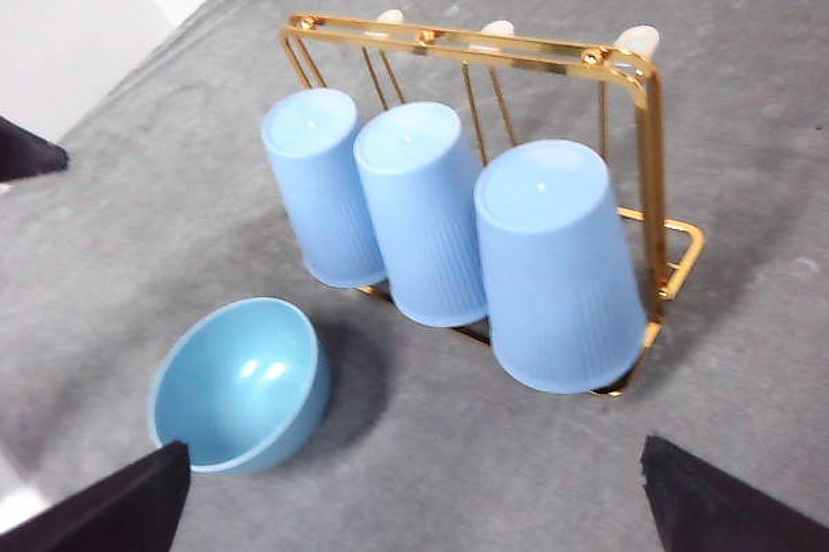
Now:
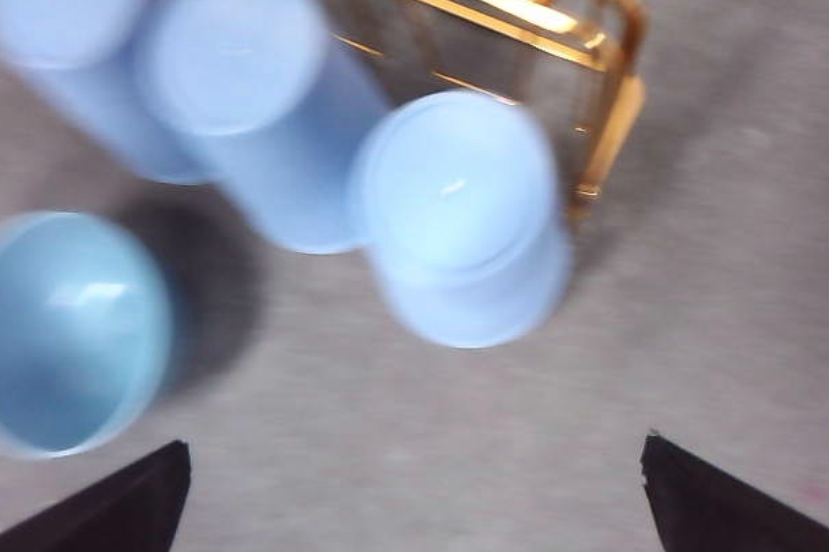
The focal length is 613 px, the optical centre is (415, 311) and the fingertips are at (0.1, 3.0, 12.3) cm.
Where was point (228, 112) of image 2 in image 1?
[394, 162]
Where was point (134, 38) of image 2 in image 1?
[347, 142]
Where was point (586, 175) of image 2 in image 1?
[659, 275]
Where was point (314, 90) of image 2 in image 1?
[449, 156]
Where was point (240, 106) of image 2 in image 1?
[402, 160]
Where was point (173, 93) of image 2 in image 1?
[364, 154]
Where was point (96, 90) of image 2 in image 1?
[315, 178]
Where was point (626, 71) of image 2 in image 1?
[658, 117]
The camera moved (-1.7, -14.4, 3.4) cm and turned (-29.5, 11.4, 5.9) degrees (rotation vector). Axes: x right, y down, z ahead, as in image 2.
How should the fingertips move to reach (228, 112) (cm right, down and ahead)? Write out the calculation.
Match in image 1: (394, 162)
Lens distortion: small
Corrected for the turn = (394, 162) rotated by (29.5, -11.4, -5.9) degrees = (196, -267)
Parallax in y = -267 - 112 = -379 px
Pixels from centre = -267 - 311 = -578 px
Depth = (focal length * move down - pixels from centre * move ahead) / parallax = (613 * (-14.4) - (-578) * 3.4) / (-379) = (-8827.2 - (-1965.2)) / (-379) = -6862 / (-379) = 18.1 cm
Right of the camera = (x - centre x) * depth / focal length = (228 - 415) * 18.1 / 613 = -5.5 cm
Down from the camera = (y - centre y) * depth / focal length = (112 - 311) * 18.1 / 613 = -5.9 cm
Offset = (right, down, depth) - fingertips = (-5.5, -5.9, 18.1) - (0.1, 3.0, 12.3) = (-5.6, -8.9, 5.8) cm
If I closed now, would that point be between the fingertips? no
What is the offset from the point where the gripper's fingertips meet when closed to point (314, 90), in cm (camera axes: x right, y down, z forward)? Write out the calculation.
Match in image 1: (449, 156)
Lens distortion: small
Corrected for the turn = (449, 156) rotated by (29.5, -11.4, -5.9) degrees = (271, -278)
Parallax in y = -278 - 90 = -368 px
Pixels from centre = -278 - 311 = -589 px
Depth = (focal length * move down - pixels from centre * move ahead) / parallax = (613 * (-14.4) - (-589) * 3.4) / (-368) = (-8827.2 - (-2002.6)) / (-368) = -6824.6 / (-368) = 18.5 cm
Right of the camera = (x - centre x) * depth / focal length = (314 - 415) * 18.5 / 613 = -3.0 cm
Down from the camera = (y - centre y) * depth / focal length = (90 - 311) * 18.5 / 613 = -6.7 cm
Offset = (right, down, depth) - fingertips = (-3.0, -6.7, 18.5) - (0.1, 3.0, 12.3) = (-3.1, -9.7, 6.2) cm
If I closed now, would that point be between the fingertips? no
